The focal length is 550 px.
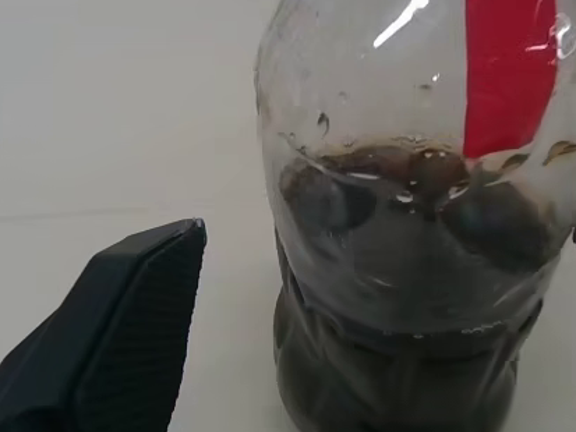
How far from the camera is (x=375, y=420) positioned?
0.117 metres

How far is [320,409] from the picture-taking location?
0.125 m

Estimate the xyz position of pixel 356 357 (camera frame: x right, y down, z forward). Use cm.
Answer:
(1.3, 2.7, 10.8)

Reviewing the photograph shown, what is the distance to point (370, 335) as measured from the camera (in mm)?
104

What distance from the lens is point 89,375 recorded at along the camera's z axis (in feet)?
0.211

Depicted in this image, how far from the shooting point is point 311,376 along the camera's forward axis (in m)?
0.124

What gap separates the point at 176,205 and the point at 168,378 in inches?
5.54

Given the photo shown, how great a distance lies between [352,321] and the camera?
10.4cm

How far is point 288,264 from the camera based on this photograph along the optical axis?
11.4 centimetres

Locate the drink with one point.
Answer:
(403,307)

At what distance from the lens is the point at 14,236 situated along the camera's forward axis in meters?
0.215

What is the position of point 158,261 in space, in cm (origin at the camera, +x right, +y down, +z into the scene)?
(-1.9, 0.6, 8.3)
